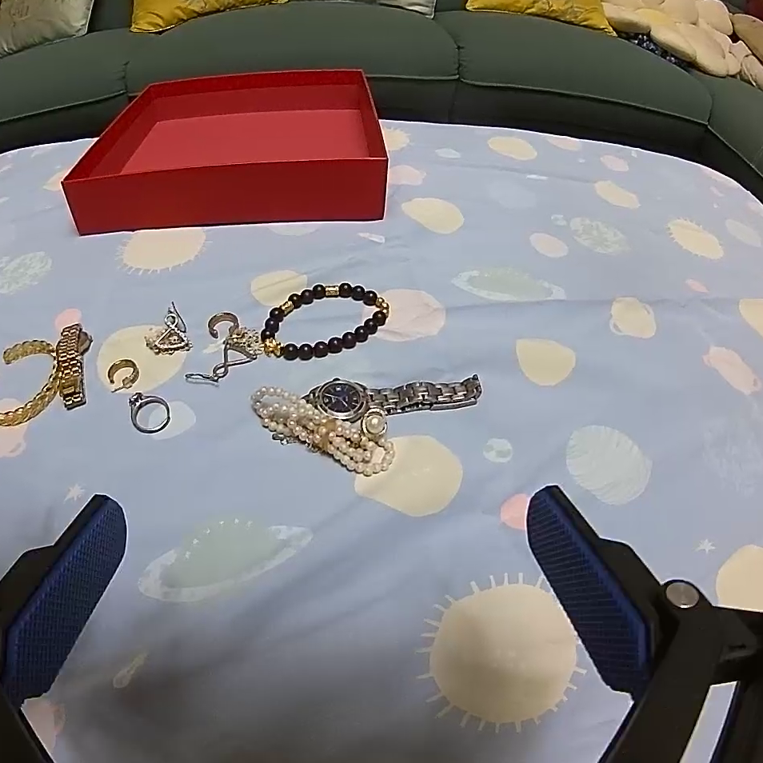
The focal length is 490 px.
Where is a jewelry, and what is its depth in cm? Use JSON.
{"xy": [305, 352], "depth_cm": 25.7}
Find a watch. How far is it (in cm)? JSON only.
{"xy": [350, 402], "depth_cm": 23.3}
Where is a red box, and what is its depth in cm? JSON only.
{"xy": [257, 145], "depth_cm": 43.9}
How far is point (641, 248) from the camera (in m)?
0.325
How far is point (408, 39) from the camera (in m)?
0.862
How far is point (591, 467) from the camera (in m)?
0.205
